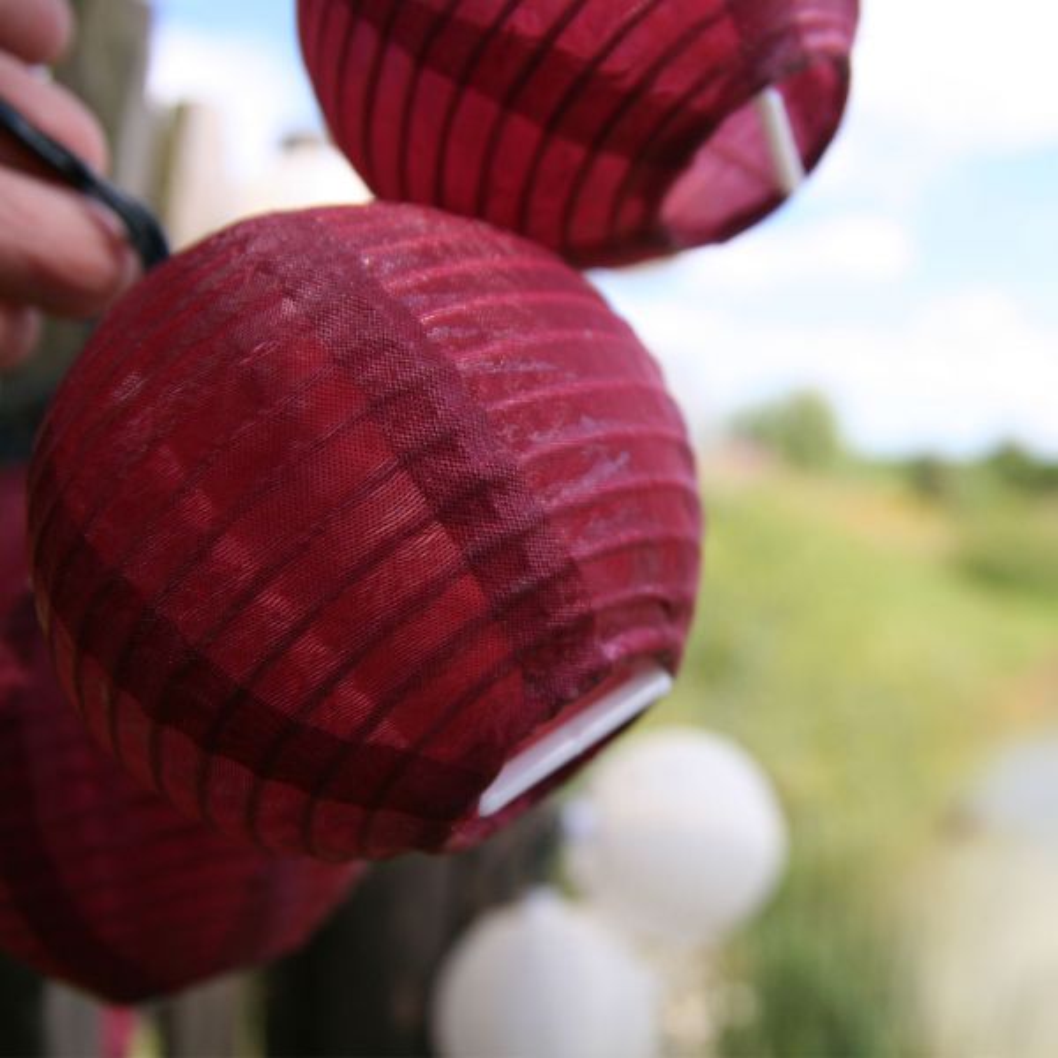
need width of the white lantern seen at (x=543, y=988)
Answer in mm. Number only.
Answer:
72
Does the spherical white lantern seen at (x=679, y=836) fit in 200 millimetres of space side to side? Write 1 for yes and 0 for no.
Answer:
1
